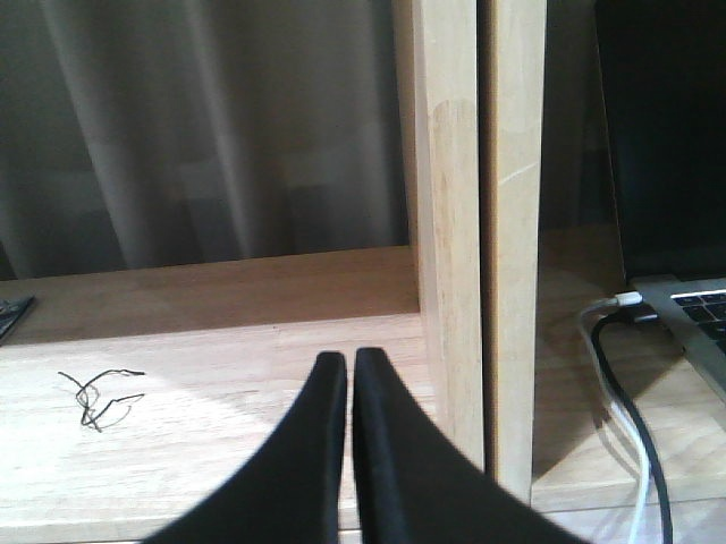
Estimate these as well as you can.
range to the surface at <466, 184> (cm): 21.2
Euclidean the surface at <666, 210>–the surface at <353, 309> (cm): 25.2
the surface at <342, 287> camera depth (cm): 50.1
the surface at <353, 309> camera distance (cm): 46.3
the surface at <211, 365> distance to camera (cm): 41.6
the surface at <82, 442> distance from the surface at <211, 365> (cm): 9.6
